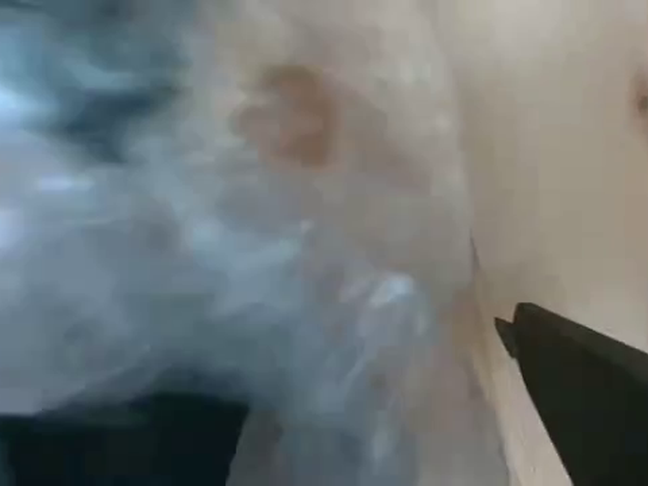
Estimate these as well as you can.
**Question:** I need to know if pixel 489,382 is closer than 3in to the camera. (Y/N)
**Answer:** N

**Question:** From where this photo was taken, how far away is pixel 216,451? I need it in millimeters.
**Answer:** 79mm

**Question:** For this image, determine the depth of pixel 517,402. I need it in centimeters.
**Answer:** 15.7cm

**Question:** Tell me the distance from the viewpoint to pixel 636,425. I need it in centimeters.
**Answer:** 6.5cm

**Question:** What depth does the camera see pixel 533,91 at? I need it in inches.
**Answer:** 6.2in

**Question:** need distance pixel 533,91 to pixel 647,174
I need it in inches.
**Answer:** 2.0in

